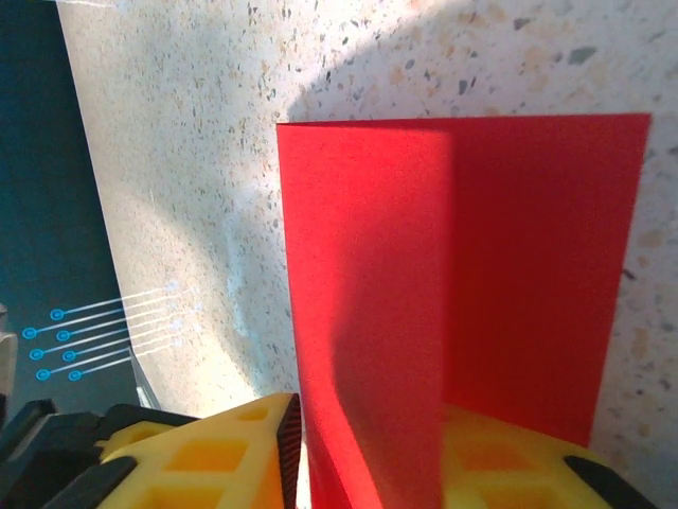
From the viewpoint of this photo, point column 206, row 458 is 7.0 cm away.
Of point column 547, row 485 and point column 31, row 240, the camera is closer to point column 547, row 485.
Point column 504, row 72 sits 7.1 cm from the camera.
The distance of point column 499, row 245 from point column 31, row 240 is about 69.9 cm.
